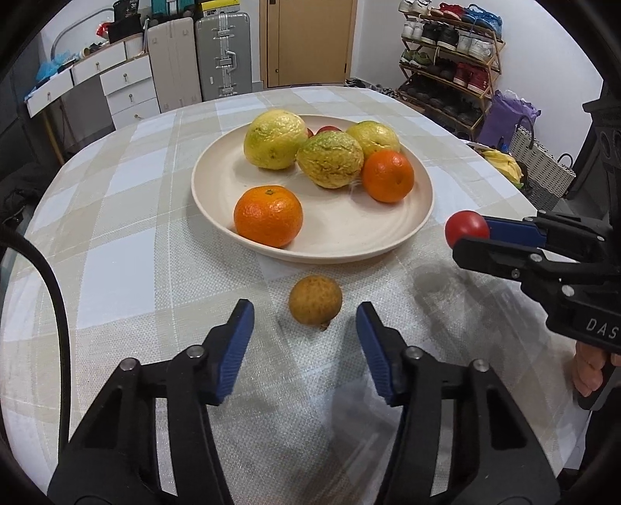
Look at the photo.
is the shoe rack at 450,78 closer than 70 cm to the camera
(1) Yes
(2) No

2

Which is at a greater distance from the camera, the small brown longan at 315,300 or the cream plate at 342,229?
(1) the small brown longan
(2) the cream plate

2

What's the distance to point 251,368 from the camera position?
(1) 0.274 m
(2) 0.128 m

2

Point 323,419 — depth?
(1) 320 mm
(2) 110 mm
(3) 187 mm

2

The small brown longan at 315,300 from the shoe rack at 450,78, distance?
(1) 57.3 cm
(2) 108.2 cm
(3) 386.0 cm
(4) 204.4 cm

4

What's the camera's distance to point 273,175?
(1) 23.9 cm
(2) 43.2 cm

1

